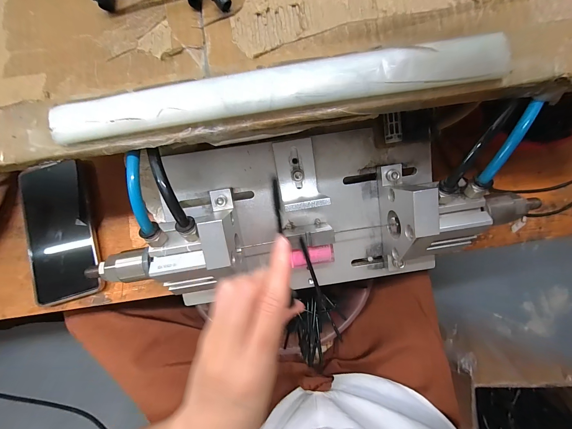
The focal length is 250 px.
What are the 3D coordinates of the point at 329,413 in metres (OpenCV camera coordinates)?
(0.054, 0.245, 0.308)

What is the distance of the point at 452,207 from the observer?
0.670 ft

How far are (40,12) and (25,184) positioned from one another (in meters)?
0.212

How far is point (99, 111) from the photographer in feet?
0.520

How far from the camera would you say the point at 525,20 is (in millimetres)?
165

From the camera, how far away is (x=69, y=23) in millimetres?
184

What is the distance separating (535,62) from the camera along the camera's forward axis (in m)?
0.162

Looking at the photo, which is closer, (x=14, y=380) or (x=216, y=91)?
(x=216, y=91)

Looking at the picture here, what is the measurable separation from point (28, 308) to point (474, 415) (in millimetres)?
763

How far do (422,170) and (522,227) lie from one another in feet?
0.497

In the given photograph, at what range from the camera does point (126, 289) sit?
0.294 metres

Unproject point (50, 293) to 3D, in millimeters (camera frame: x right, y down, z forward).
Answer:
(-272, 92, 289)

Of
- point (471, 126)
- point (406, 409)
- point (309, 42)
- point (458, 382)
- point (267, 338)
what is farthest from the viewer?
point (458, 382)

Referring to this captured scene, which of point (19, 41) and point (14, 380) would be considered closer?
point (19, 41)

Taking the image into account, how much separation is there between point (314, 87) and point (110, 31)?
0.157 meters

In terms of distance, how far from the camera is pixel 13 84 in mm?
179

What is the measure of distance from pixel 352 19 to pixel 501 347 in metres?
0.814

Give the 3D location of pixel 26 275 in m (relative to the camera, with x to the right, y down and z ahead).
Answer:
(-0.305, 0.071, 0.294)

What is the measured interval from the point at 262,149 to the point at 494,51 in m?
0.181

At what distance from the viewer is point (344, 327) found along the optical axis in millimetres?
445

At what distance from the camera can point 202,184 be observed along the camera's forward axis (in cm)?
25.0

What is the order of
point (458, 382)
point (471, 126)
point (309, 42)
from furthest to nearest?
point (458, 382)
point (471, 126)
point (309, 42)

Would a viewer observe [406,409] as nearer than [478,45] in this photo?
No
